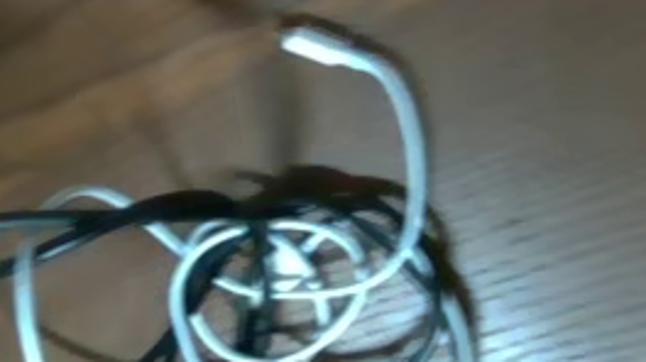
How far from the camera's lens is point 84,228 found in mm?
292

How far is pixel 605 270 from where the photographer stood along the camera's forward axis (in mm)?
252

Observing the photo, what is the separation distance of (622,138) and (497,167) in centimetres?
3.5

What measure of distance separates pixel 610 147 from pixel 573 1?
1.69 inches

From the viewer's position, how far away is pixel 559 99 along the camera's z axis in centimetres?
24.3

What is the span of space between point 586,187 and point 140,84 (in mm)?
148

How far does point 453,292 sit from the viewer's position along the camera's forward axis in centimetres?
26.6

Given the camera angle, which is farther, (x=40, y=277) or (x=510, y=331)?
(x=40, y=277)

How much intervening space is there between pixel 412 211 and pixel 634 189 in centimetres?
6.4

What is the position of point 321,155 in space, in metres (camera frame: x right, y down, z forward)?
(-0.001, -0.008, 0.265)

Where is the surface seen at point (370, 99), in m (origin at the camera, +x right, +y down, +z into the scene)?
(0.014, -0.025, 0.257)

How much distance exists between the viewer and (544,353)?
0.864 feet

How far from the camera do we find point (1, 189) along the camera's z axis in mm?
302

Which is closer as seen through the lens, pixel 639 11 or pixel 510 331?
pixel 639 11

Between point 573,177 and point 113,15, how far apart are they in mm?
157

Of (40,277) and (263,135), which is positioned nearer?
(263,135)

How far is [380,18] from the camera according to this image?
0.250 meters

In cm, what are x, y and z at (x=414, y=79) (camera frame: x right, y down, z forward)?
(2.7, -3.0, 25.2)

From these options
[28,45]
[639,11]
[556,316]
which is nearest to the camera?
[639,11]

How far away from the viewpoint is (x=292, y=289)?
0.918 feet

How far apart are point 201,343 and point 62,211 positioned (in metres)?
0.073

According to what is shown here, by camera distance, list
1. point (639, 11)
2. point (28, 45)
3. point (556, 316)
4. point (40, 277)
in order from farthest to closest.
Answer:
point (40, 277)
point (28, 45)
point (556, 316)
point (639, 11)

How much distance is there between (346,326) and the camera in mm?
275
